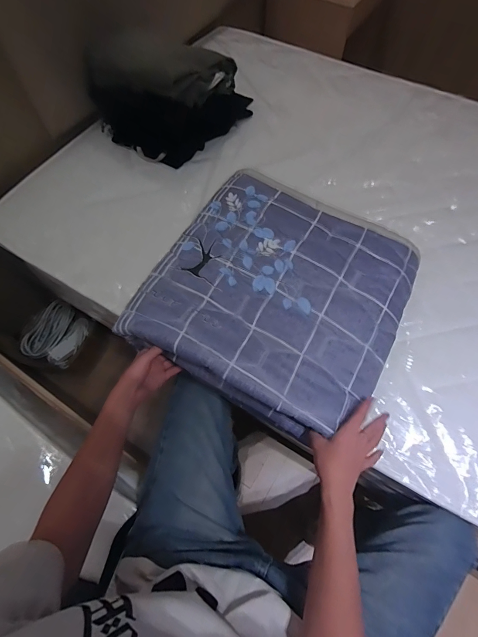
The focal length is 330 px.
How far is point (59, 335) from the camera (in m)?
1.138
